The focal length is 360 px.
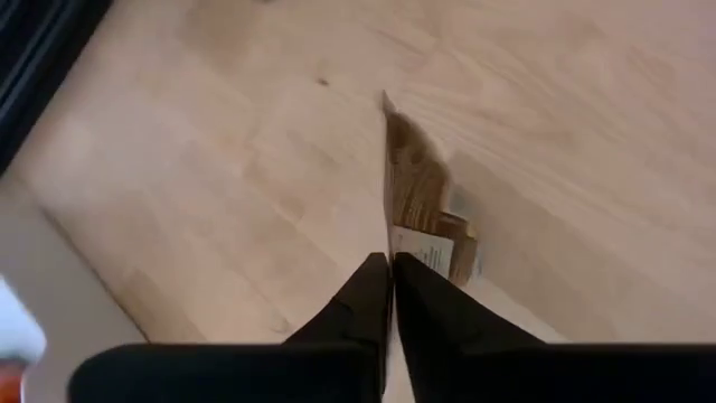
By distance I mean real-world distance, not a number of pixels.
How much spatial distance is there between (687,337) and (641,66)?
132 millimetres

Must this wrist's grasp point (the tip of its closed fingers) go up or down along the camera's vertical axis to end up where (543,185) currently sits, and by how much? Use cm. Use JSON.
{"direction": "up", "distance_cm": 3.0}

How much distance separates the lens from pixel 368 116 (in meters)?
0.217

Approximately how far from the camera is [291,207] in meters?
0.225

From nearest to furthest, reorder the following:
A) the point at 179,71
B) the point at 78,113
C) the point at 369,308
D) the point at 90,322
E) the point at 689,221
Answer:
1. the point at 369,308
2. the point at 689,221
3. the point at 90,322
4. the point at 179,71
5. the point at 78,113

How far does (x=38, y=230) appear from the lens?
0.846 ft

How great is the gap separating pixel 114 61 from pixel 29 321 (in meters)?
0.190

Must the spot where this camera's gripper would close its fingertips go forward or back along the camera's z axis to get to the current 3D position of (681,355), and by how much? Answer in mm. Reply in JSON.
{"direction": "back", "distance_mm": 75}

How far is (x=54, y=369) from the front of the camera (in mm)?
183

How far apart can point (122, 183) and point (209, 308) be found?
11.6cm

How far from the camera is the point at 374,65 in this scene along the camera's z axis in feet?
0.717

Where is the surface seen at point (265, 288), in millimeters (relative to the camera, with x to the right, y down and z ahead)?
(-59, 52, 225)

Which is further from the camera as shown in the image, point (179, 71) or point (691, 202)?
point (179, 71)

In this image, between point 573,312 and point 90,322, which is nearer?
point 573,312

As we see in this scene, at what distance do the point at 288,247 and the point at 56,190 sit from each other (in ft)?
0.665

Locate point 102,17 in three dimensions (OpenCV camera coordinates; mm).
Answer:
(-200, -146, 278)

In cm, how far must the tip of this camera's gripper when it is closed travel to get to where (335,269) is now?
10.9

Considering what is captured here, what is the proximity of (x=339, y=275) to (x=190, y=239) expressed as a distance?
10.8cm

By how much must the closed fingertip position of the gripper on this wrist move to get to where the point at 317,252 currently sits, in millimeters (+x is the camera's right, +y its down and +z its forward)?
(-36, 9, 109)

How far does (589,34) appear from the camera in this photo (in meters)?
0.188

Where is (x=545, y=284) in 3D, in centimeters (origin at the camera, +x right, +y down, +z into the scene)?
(9.4, 4.1, 18.4)

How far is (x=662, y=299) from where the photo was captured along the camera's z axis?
0.170 metres

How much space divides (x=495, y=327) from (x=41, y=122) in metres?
0.370

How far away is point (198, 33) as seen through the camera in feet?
0.837

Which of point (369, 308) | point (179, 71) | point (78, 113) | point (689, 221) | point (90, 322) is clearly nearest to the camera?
point (369, 308)

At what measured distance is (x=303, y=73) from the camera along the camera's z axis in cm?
23.1

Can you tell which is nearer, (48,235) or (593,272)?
(593,272)
